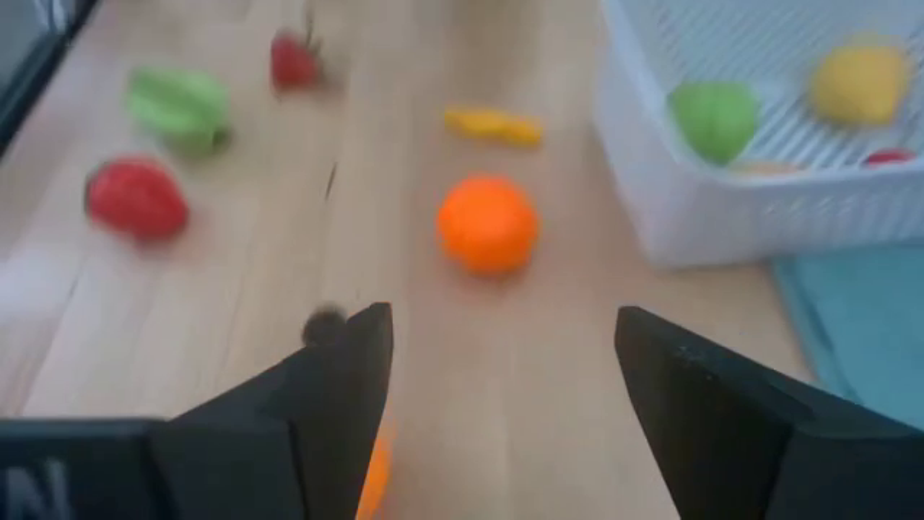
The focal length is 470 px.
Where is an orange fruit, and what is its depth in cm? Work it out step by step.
Location: (485, 218)
Edge pixels: (438, 224), (539, 224)
Size in pixels = 539 - 438 = 101 px
Real size ≈ 5.2 cm
Depth = focal length · real size / size in pixels = 470 · 5.2 / 101 = 24.2 cm
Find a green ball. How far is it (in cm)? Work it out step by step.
Location: (713, 106)
Edge pixels: (696, 82), (741, 150)
Size in pixels = √((741 - 696)² + (150 - 82)²) = 82 px
Real size ≈ 4.6 cm
Depth = focal length · real size / size in pixels = 470 · 4.6 / 82 = 26.4 cm
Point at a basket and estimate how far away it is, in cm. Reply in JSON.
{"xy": [713, 217], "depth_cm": 20.3}
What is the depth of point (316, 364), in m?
0.075
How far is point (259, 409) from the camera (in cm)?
6.1
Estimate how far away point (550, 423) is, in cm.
21.5
